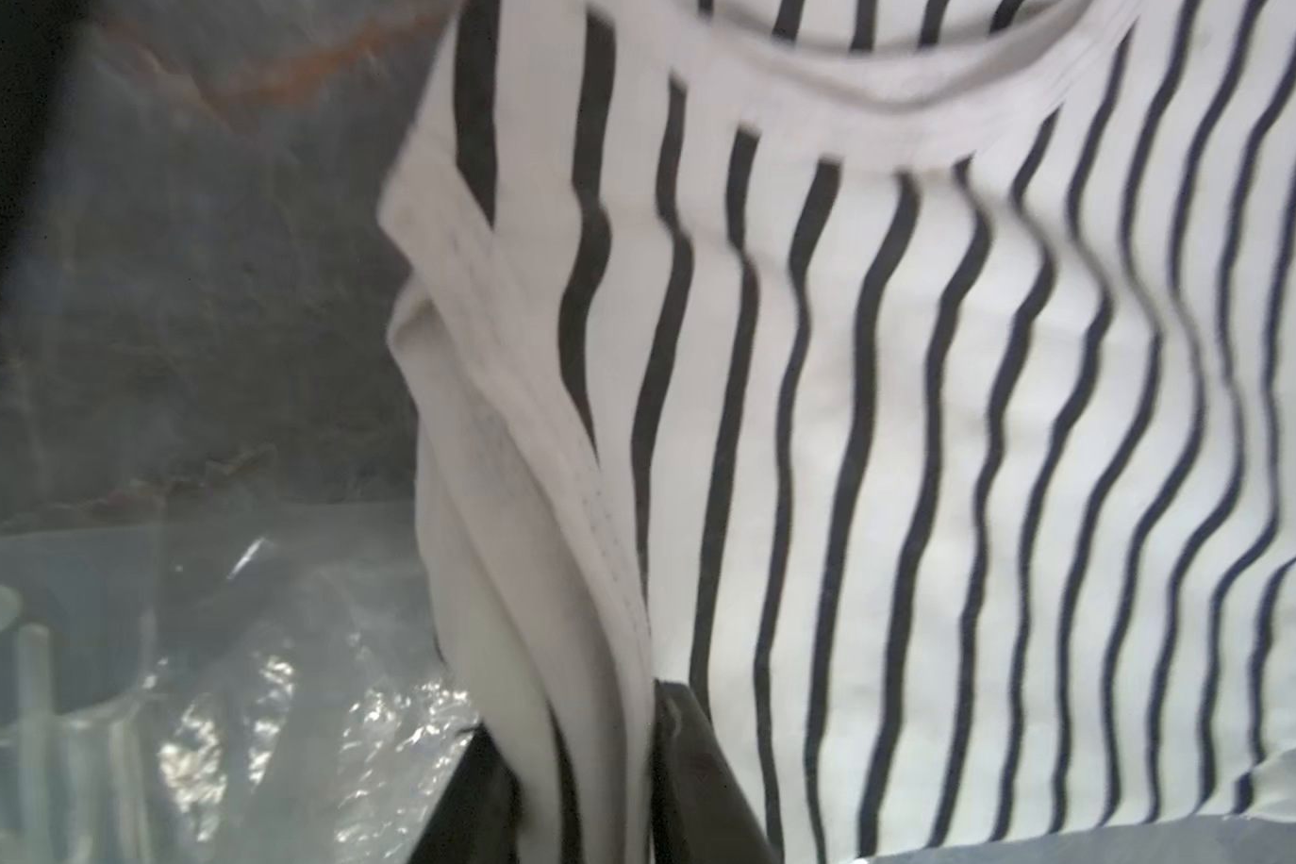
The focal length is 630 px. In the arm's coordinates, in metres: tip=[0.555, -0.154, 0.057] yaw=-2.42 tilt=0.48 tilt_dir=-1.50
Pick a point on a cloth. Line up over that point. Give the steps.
Cloth: pixel (907, 333)
Where the gripper would land: (588, 742)
Offset right in the picture ≈ 0.081 m
Offset up in the picture ≈ 0.056 m
Picture right, in the arm's axes = (cos(yaw), sin(yaw)) = (cos(-2.42), sin(-2.42)) = (-0.751, -0.661)
Picture up, in the arm's axes = (-sin(yaw), cos(yaw)) = (0.661, -0.751)
Move = offset right × picture right + offset up × picture up = 0.081 × (-0.751, -0.661) + 0.056 × (0.661, -0.751) = (-0.024, -0.096) m
Target = tip + move = (0.555, -0.154) + (-0.024, -0.096) = (0.531, -0.250) m
Length of the move = √((-0.024)² + (-0.096)²) = 0.099 m
Lined up to begin with (within 0.02 m)? 0.099 ≥ 0.02, so no
